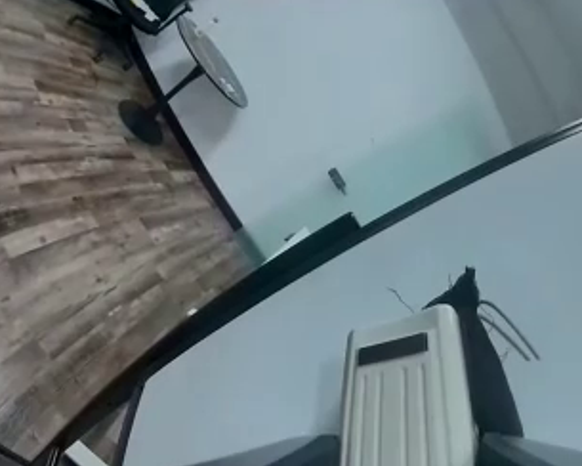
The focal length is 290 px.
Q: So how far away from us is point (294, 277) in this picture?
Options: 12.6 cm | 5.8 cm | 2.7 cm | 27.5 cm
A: 27.5 cm
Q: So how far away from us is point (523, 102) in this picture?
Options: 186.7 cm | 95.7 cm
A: 186.7 cm
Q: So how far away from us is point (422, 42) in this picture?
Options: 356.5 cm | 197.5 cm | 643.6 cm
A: 197.5 cm
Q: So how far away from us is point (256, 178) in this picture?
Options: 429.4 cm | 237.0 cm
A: 237.0 cm
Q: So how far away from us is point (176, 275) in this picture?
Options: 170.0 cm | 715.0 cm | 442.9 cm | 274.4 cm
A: 170.0 cm
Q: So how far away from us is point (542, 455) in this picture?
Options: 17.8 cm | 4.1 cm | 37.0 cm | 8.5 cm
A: 4.1 cm
